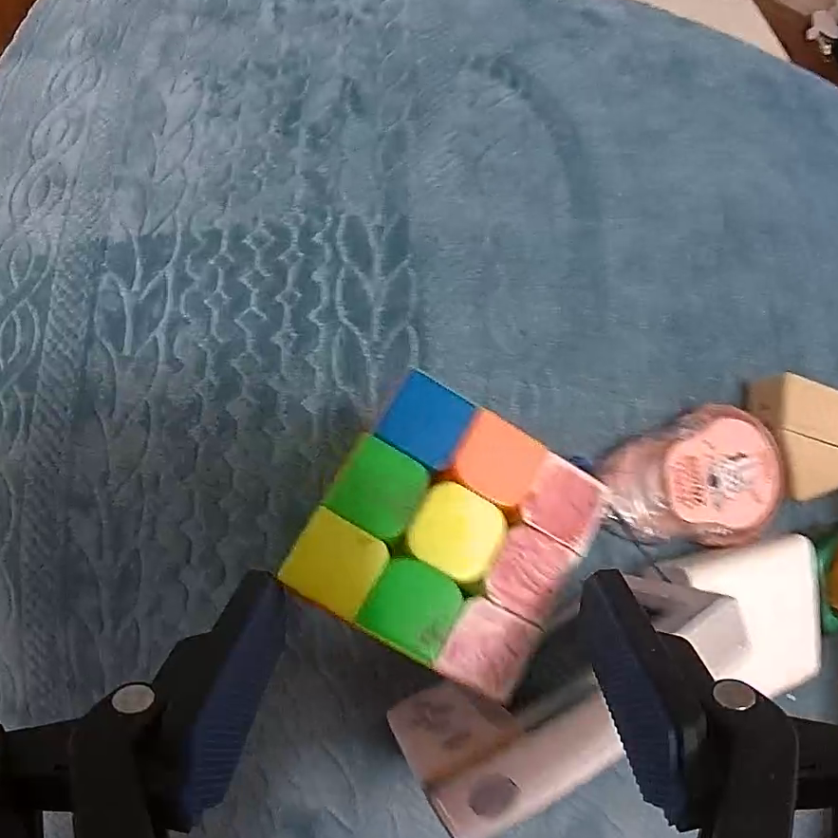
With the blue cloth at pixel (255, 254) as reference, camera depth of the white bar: closer.
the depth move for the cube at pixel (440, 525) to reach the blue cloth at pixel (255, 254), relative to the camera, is farther
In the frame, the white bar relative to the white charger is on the left.
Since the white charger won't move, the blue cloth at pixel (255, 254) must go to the right in the image to meet it.
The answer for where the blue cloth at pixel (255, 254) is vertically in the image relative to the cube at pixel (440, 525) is up.
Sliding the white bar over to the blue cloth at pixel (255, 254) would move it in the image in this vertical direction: up.
